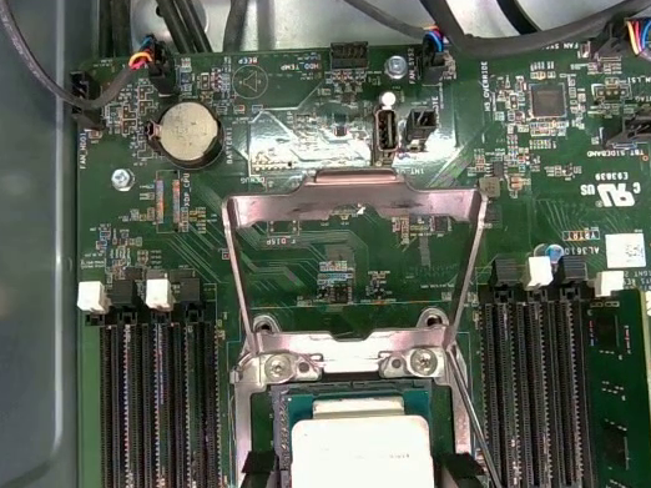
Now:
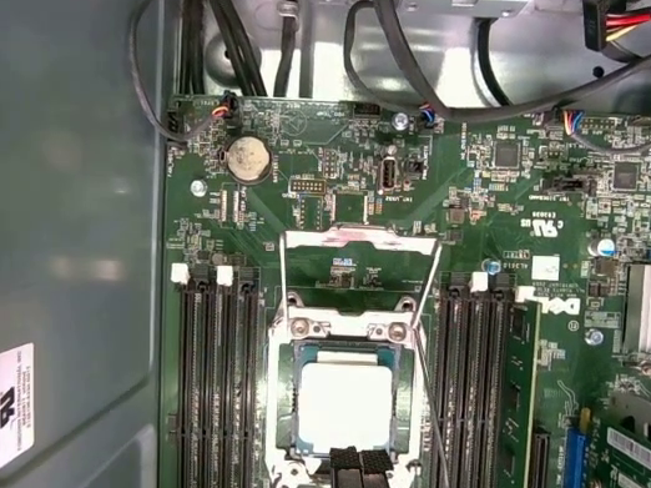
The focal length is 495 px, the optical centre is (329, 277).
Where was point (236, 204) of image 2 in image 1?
[176, 197]
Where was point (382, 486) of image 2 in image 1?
out of view
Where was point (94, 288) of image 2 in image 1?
out of view
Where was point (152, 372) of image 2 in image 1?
[63, 451]
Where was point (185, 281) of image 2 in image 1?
[100, 308]
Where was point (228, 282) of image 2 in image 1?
[164, 304]
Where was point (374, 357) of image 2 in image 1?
[399, 402]
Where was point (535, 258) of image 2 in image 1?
[609, 238]
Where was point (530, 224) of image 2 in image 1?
[594, 190]
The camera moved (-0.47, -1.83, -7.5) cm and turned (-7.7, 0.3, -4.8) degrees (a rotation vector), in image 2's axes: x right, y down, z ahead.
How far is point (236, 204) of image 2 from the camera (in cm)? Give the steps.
Match in image 1: (176, 197)
Lens distortion: small
With the camera's turn undone = (176, 197) rotated by (7.7, -0.3, 4.8) degrees = (178, 113)
Shift in y = 113 − 204 = -91 px
Pixels from centre = 113 − 277 = -164 px
Depth = (focal length × move down − pixels from centre × move ahead) / shift = (495 × (-1.83) − (-164) × (-7.5)) / (-91) = (-905.85 − 1230) / (-91) = -2135.85 / (-91) = 23.5 cm
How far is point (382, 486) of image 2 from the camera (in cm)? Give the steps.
Match in image 1: out of view, so can't triangulate
Estimated depth ≈ 13.1 cm
